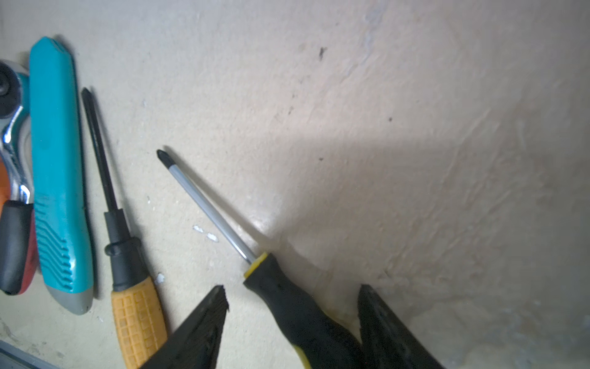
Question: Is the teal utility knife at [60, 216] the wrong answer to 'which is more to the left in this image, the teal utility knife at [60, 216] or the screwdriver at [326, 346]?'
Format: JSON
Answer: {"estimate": "no"}

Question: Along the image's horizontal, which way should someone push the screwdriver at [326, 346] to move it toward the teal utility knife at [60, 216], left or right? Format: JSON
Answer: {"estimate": "left"}

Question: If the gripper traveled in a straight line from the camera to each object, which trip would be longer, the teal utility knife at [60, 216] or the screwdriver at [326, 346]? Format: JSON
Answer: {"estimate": "the teal utility knife"}

